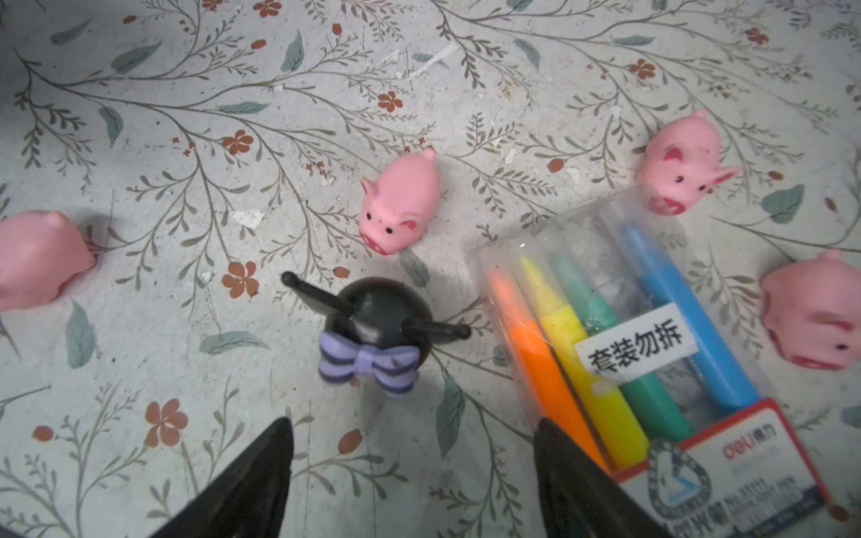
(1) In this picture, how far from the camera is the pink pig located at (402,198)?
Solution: 13.3 cm.
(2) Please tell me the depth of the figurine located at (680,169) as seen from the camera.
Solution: 14.5 cm.
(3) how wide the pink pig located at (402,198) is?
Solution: 3.7 cm.
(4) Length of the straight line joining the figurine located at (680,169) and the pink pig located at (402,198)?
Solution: 13.5 cm.
